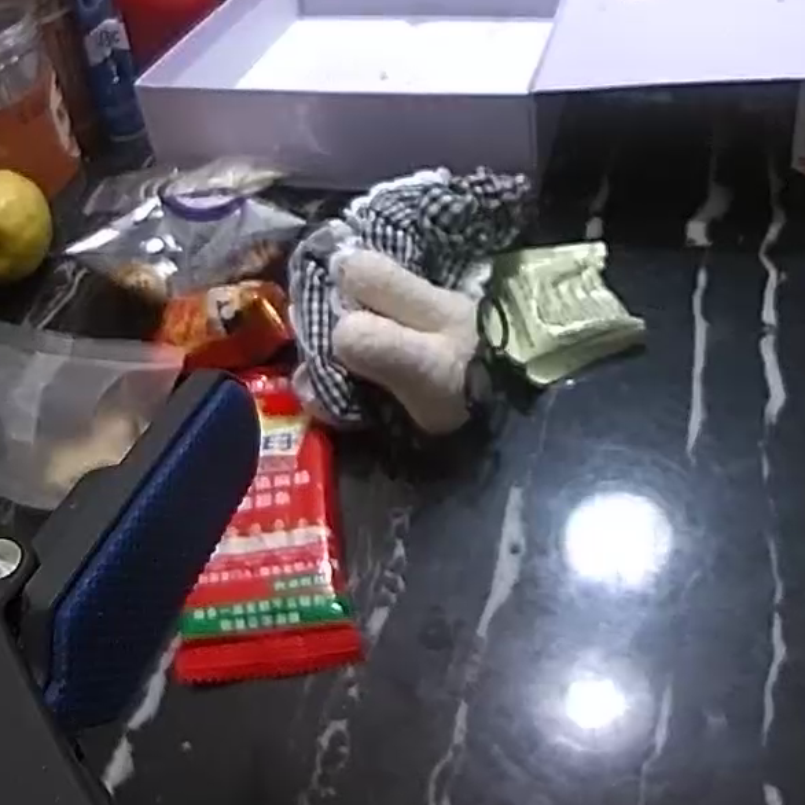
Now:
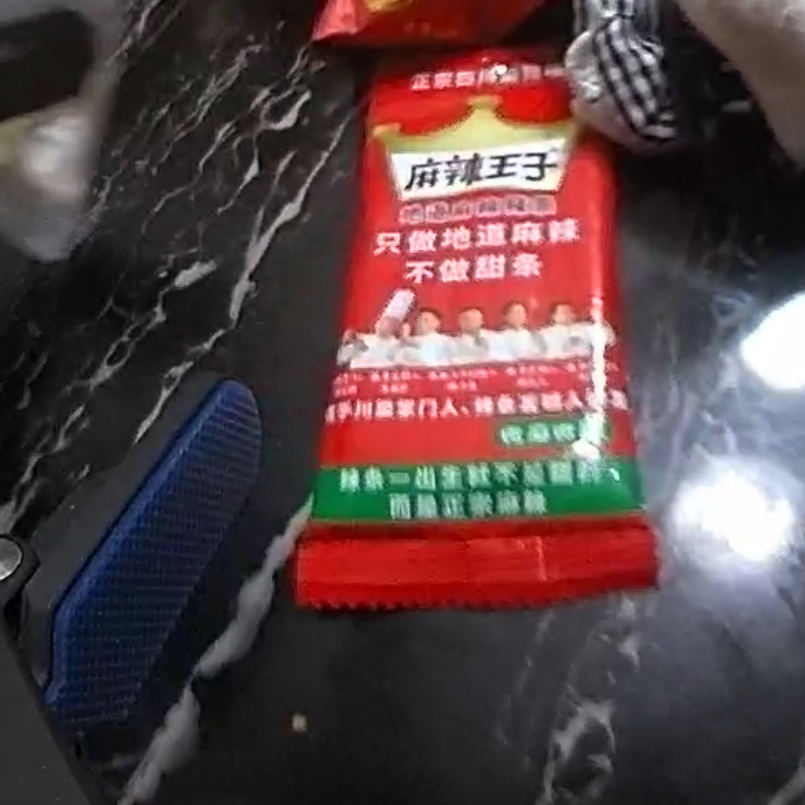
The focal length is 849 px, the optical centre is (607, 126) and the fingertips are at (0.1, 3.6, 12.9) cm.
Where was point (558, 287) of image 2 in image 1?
[300, 508]
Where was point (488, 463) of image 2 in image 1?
[269, 600]
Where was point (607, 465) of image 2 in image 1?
[330, 596]
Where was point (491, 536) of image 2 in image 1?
[275, 638]
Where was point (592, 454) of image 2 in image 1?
[322, 591]
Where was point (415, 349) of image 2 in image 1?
[227, 546]
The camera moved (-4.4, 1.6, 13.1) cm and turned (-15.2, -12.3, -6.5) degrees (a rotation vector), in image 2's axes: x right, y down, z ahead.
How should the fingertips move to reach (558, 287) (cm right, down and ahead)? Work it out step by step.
Same point in image 1: (300, 508)
Lens distortion: too large to triangulate
Depth ≈ 15.3 cm
Right of the camera = (x − centre x) × depth ÷ focal length = (558 − 607) × 15.3 ÷ 849 = -0.9 cm
Down from the camera = (y − centre y) × depth ÷ focal length = (287 − 126) × 15.3 ÷ 849 = 2.9 cm
Offset = (right, down, depth) − fingertips = (-0.9, 2.9, 15.3) − (0.1, 3.6, 12.9) = (-1.0, -0.7, 2.4) cm
If I closed now, would that point be between the fingertips? no
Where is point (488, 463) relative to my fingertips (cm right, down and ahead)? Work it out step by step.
Same point in image 1: (269, 600)
Lens distortion: too large to triangulate
Depth ≈ 12.9 cm
Right of the camera ≈ -1.9 cm
Down from the camera ≈ 5.5 cm
Offset = (right, down, depth) − fingertips = (-1.9, 5.5, 12.9) − (0.1, 3.6, 12.9) = (-2.0, 1.9, 0.0) cm
If I closed now, would that point be between the fingertips? maybe
